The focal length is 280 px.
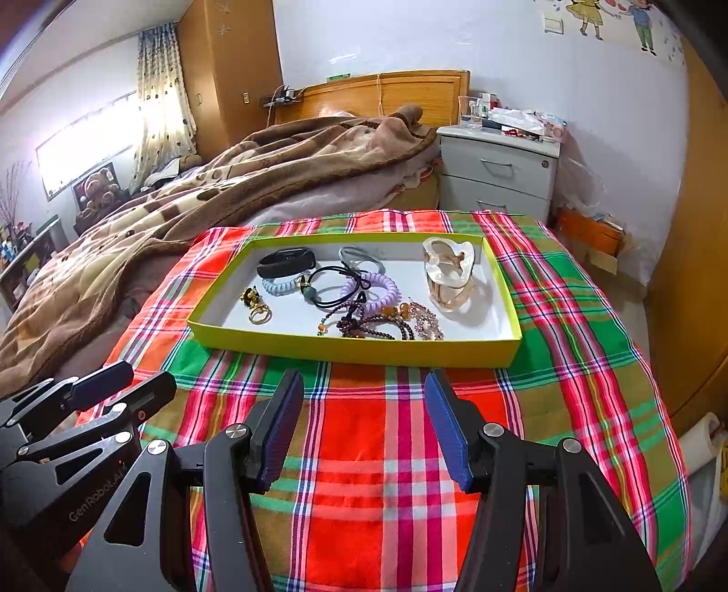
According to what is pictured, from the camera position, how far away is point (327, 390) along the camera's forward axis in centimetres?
19.7

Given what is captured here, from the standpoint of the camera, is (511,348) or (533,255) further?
(533,255)

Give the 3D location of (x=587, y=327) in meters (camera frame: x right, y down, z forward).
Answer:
(0.217, 0.020, 0.204)

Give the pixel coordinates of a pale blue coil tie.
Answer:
(281,287)

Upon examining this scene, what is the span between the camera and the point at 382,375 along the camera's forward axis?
0.666 feet

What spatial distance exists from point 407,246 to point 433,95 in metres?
1.151

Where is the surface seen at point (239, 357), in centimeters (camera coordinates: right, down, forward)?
(-10.8, 4.5, 22.7)

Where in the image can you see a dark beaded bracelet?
[373,326]

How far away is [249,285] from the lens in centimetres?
30.5

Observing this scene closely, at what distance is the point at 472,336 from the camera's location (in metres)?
0.218

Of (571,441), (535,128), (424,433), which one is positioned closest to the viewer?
(571,441)

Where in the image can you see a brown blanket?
[228, 182]

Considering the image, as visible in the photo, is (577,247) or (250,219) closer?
(250,219)

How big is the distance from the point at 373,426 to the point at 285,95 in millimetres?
2070

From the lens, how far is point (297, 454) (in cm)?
15.9

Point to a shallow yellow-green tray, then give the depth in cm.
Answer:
(355, 351), 19.8 cm

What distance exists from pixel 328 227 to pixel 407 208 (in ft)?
1.777

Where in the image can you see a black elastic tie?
(332, 287)

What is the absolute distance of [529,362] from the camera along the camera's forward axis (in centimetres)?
19.0

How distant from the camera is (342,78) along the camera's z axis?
125.1 cm

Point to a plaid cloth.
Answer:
[401,456]

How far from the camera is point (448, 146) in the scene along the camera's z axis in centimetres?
76.9

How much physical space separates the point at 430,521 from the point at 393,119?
102.1 cm
